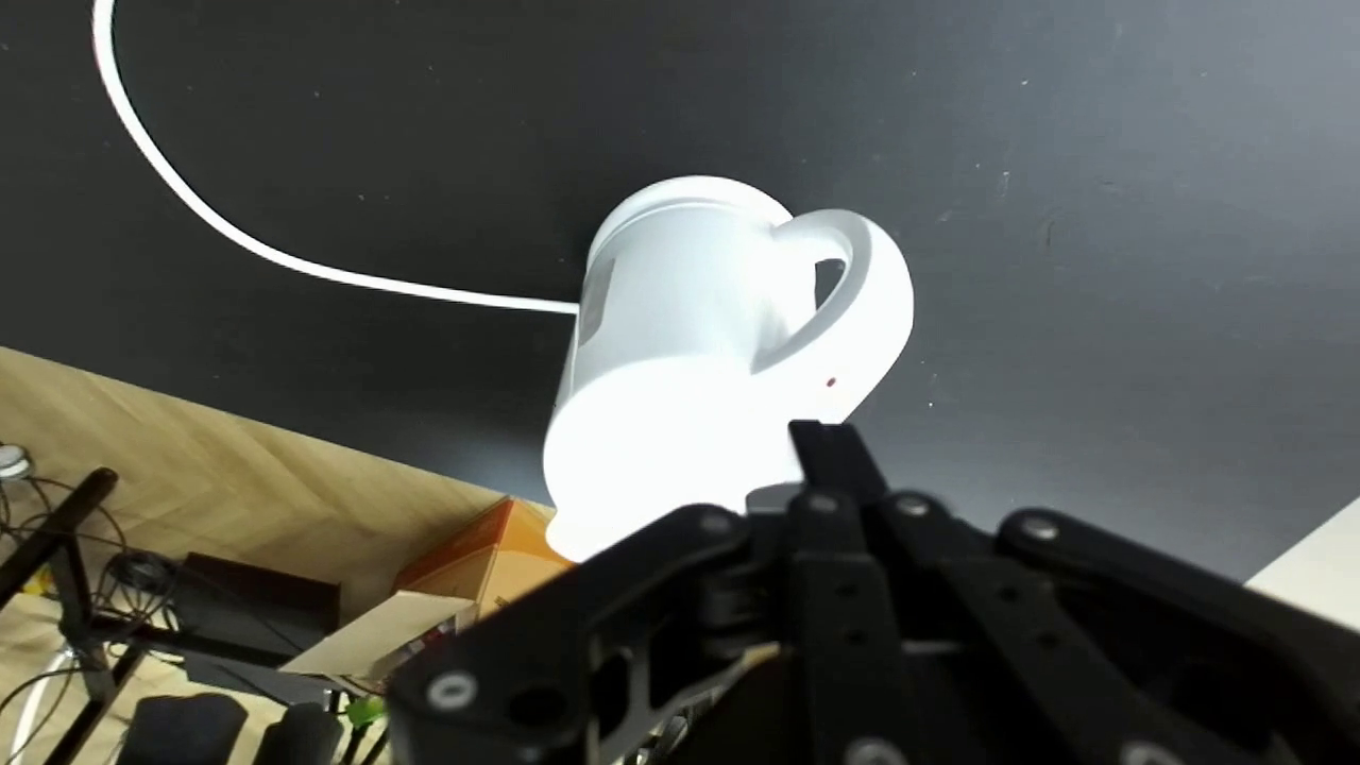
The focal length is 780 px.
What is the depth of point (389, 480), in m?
1.700
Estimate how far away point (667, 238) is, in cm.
38.3
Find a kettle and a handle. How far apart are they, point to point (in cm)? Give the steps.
Kettle: at (710, 354), depth ≈ 30.8 cm
Handle: at (823, 370), depth ≈ 30.1 cm
Offset in the image plane ≈ 4.4 cm
Depth offset = 30.8 − 30.1 = 0.7 cm
Distance = √(offset in the image plane² + depth offset²) = √(4.4² + 0.7²) = 4.5 cm
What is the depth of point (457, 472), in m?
0.593
